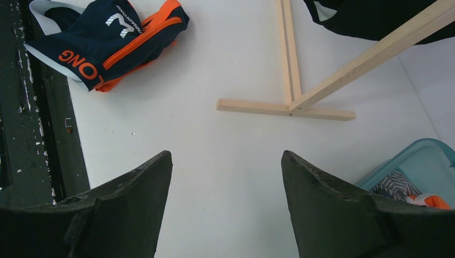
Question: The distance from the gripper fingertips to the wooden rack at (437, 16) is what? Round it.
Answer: 21 centimeters.

